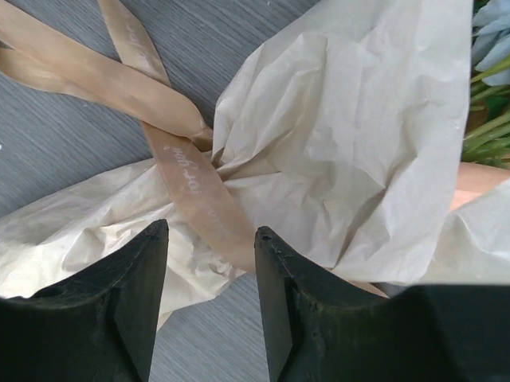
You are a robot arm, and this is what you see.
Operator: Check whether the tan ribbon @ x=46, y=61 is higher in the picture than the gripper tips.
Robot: Yes
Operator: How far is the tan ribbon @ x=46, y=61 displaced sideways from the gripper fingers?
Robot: Left 11.5 cm
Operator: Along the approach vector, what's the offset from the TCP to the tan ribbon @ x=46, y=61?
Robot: About 13.8 cm
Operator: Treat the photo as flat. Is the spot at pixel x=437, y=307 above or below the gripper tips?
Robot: Below
